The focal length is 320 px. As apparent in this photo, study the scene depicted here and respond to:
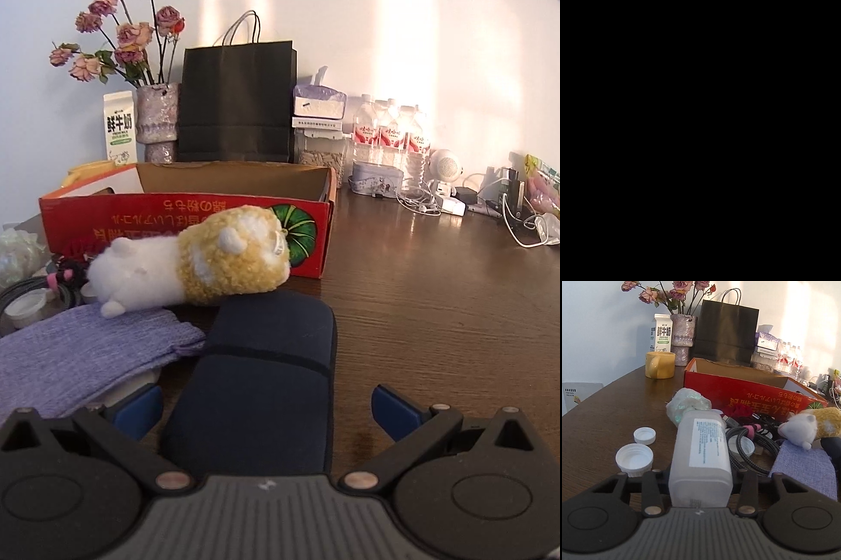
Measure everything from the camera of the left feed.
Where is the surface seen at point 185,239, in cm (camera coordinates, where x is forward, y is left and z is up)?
(20.3, 6.1, 2.7)

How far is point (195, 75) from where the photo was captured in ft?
1.979

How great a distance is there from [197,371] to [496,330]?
0.815ft

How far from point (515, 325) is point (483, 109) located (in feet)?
2.204

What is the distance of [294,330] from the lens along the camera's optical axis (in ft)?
0.564

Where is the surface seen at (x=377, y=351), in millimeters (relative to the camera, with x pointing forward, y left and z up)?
(206, -67, -47)

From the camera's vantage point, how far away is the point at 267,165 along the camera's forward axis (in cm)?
46.3

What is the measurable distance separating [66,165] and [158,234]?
891mm

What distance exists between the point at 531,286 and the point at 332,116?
0.479m

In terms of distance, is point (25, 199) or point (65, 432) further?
point (25, 199)

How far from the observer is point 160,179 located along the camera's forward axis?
49.5 cm

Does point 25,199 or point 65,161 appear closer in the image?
point 65,161

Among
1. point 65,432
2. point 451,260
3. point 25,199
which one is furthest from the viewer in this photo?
point 25,199

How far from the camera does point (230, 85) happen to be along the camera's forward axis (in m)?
0.610

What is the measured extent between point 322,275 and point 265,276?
0.377 ft

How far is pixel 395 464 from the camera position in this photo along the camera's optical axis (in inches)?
2.29

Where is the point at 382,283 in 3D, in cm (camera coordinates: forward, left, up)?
(29.3, -9.7, -0.2)

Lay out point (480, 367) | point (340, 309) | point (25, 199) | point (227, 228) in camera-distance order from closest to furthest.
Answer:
point (227, 228) → point (480, 367) → point (340, 309) → point (25, 199)

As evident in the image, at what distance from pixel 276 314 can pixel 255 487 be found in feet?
0.443

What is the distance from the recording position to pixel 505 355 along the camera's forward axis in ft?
0.670

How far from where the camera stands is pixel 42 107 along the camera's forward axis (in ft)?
2.480

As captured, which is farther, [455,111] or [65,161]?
[65,161]

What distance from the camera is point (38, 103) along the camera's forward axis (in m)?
0.748
